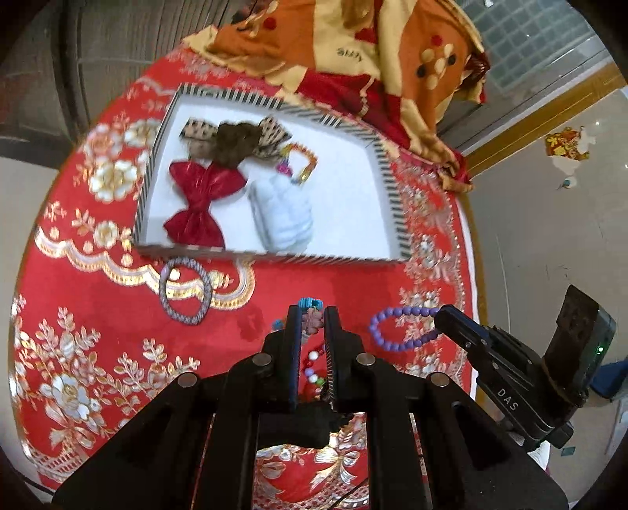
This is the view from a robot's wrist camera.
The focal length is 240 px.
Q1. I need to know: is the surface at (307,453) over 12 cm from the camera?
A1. yes

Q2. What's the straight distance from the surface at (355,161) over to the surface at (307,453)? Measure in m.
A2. 0.419 m

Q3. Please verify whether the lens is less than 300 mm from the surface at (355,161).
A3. no

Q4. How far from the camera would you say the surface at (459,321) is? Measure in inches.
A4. 6.5 in

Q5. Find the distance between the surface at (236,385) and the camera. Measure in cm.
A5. 6.5 cm

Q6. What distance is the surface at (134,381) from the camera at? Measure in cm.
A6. 15.5 cm

